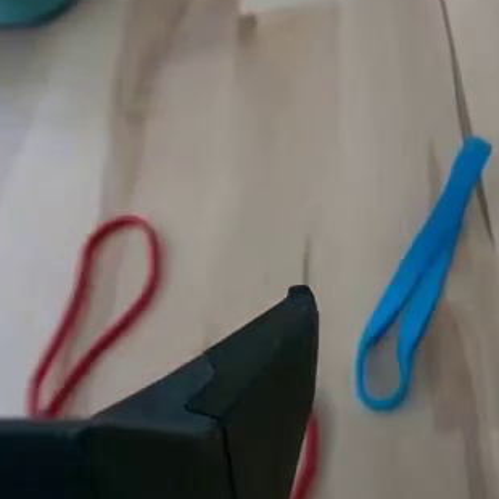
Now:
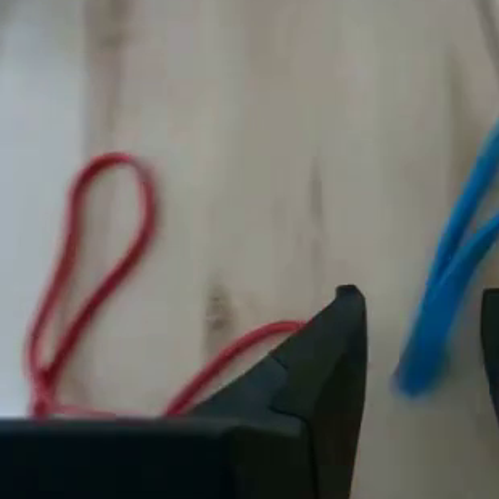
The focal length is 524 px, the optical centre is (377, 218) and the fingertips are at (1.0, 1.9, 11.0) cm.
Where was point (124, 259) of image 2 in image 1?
[129, 312]
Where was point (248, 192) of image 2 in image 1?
[247, 257]
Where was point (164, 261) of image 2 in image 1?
[166, 315]
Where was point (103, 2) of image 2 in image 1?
[130, 81]
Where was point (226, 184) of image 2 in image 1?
[227, 249]
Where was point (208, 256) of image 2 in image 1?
[206, 312]
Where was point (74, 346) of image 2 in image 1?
[70, 395]
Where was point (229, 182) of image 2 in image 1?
[230, 247]
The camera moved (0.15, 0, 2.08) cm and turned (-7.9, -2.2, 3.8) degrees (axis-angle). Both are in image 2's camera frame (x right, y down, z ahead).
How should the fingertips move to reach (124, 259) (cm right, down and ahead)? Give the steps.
In image 1: (129, 312)
Lens distortion: small
Without the rotation = (129, 312) rotated by (7.9, 2.2, -3.8) degrees = (161, 253)
Disparity in x = 161 - 124 = 37 px
Pixels from centre = 161 - 377 = -216 px
Depth = (focal length * move right - pixels from centre * move ahead) / disparity = (524 * 0.15 - (-216) * 2.08) / 37 = (78.6 - (-449.28)) / 37 = 527.88 / 37 = 14.3 cm
Right of the camera = (x - centre x) * depth / focal length = (124 - 377) * 14.3 / 524 = -6.9 cm
Down from the camera = (y - centre y) * depth / focal length = (259 - 218) * 14.3 / 524 = 1.1 cm
From the fingertips = (right, down, depth) - fingertips = (-6.9, 1.1, 14.3) - (1.0, 1.9, 11.0) = (-7.9, -0.8, 3.3) cm
Between the fingers? no
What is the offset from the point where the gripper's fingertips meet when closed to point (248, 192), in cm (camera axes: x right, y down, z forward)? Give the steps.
In image 1: (247, 257)
Lens distortion: small
Without the rotation = (247, 257) rotated by (7.9, 2.2, -3.8) degrees = (269, 192)
Disparity in x = 269 - 248 = 21 px
Pixels from centre = 269 - 377 = -108 px
Depth = (focal length * move right - pixels from centre * move ahead) / disparity = (524 * 0.15 - (-108) * 2.08) / 21 = (78.6 - (-224.64)) / 21 = 303.24 / 21 = 14.4 cm
Right of the camera = (x - centre x) * depth / focal length = (248 - 377) * 14.4 / 524 = -3.5 cm
Down from the camera = (y - centre y) * depth / focal length = (192 - 218) * 14.4 / 524 = -0.7 cm
From the fingertips = (right, down, depth) - fingertips = (-3.5, -0.7, 14.4) - (1.0, 1.9, 11.0) = (-4.5, -2.6, 3.4) cm
Between the fingers? no
